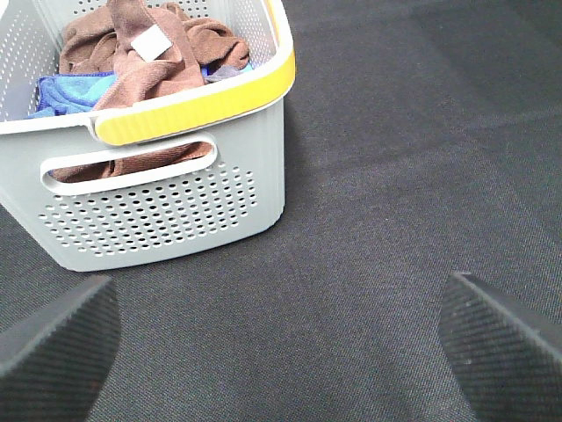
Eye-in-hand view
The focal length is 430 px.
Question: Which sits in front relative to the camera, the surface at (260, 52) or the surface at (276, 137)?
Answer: the surface at (276, 137)

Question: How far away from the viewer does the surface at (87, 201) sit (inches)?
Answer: ~12.8 in

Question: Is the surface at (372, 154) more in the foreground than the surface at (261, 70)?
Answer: no

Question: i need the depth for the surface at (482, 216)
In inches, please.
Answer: ~17.1 in

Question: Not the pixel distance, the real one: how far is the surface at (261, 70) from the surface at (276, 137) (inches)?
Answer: ~3.0 in

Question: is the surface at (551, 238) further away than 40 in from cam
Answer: no

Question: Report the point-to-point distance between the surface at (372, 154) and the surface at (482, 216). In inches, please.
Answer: ~5.3 in

